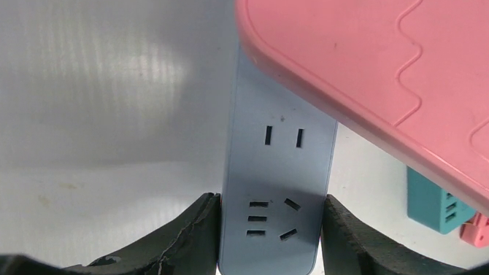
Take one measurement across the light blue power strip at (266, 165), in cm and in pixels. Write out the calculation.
Actual span ≈ 4.2 cm
Edge pixels: (226, 162), (329, 172)
Span in pixels = √((329 - 226)² + (172 - 162)²) = 103 px
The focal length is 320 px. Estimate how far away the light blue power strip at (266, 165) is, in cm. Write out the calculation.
Distance from the camera = focal length · actual span / span in pixels = 320 · 4.2 / 103 = 13.0 cm
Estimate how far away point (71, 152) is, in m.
0.141
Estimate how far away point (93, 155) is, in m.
0.145
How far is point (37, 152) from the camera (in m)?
0.136
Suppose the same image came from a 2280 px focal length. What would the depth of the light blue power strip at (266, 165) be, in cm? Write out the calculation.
Distance from the camera = focal length · actual span / span in pixels = 2280 · 4.2 / 103 = 93.0 cm
